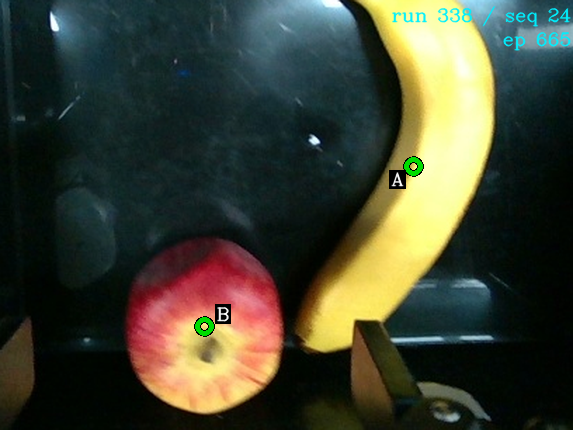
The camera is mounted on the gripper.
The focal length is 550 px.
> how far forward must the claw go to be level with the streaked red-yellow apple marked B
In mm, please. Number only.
54
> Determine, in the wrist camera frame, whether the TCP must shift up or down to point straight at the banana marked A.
up
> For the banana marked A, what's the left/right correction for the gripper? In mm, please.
94 right
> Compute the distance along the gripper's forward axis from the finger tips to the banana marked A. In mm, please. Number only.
84
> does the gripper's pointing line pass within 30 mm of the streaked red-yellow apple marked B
yes
